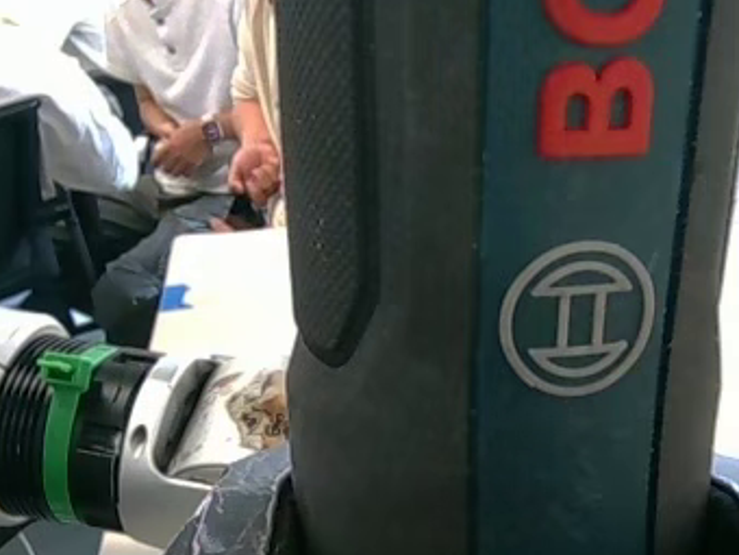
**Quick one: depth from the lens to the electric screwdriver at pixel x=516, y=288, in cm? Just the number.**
5.8

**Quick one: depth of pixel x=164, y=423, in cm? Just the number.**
24.9

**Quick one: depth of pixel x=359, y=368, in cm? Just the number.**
6.3

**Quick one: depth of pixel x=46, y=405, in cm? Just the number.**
25.7

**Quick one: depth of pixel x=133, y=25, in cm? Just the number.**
154.7

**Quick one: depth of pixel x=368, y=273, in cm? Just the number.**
6.1

